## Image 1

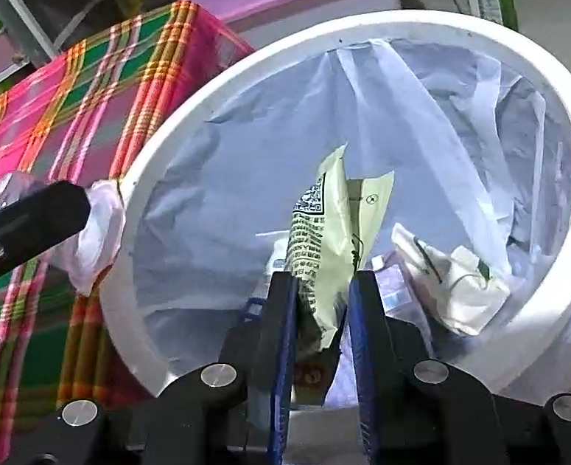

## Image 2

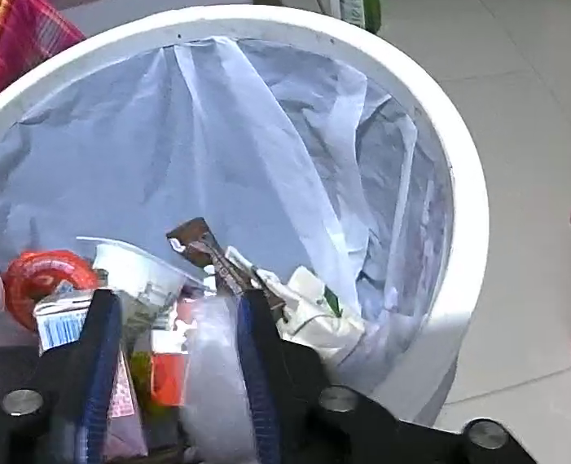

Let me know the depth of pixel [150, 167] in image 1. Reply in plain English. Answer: I'd estimate 25.5 centimeters.
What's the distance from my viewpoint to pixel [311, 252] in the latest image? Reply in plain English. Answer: Estimated at 31.2 centimeters.
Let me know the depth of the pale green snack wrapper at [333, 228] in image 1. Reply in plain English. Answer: Depth: 13.4 centimeters.
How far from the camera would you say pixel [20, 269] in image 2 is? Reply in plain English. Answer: Somewhere near 20.7 centimeters.
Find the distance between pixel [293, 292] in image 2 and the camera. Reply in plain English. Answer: Maybe 25.6 centimeters.
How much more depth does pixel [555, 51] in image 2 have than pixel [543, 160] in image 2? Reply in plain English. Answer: 16.1 centimeters more distance.
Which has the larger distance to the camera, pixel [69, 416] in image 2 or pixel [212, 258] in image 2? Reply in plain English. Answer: Pixel [212, 258] in image 2, it's more distant.
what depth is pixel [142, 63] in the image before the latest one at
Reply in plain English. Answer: Depth: 35.7 centimeters.
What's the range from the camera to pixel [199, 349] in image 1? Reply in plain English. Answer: It's 21.2 centimeters away.
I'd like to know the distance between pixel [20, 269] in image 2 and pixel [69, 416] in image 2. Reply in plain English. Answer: It comes to 15.9 centimeters.
